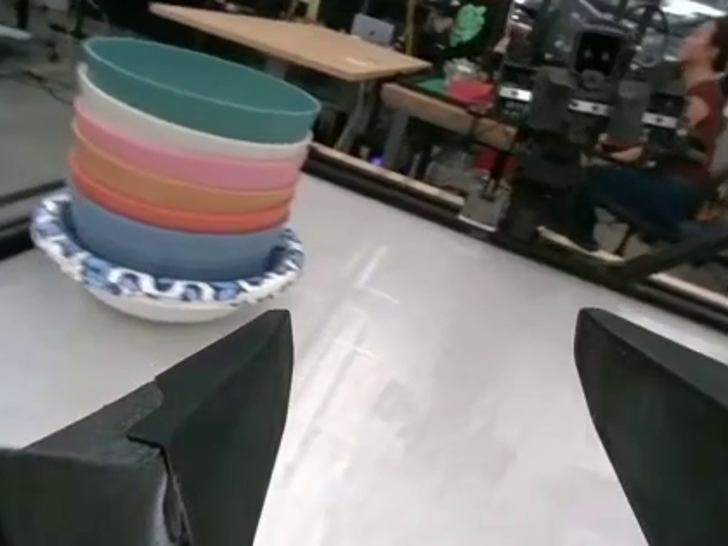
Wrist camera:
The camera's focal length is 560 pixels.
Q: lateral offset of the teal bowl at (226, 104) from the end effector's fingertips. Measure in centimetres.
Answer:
left: 10.2 cm
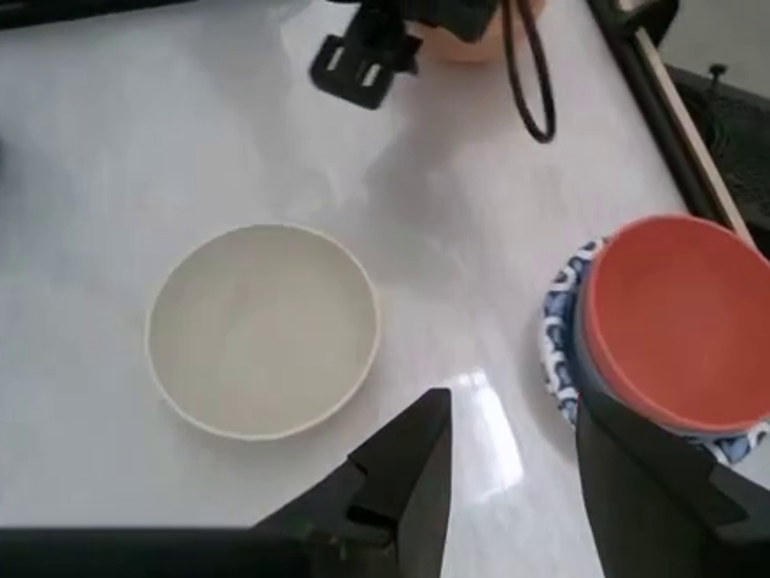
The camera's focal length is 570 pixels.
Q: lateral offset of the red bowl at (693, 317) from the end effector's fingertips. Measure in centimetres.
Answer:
right: 16.4 cm
